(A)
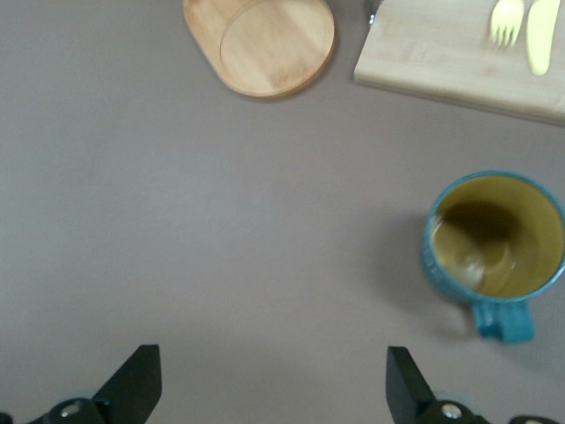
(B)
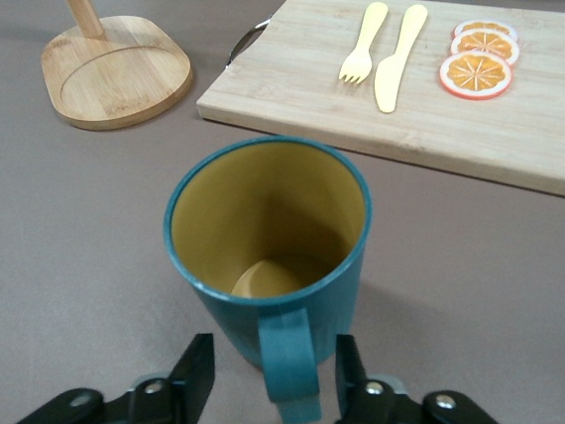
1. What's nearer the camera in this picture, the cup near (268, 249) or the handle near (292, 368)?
The handle
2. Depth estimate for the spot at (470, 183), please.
27.1 cm
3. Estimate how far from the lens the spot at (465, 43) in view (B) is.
34.3 cm
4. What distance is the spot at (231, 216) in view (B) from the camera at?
20.1 cm
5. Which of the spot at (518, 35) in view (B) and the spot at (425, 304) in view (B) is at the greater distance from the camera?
The spot at (518, 35) in view (B)
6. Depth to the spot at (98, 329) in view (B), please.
23.1 cm
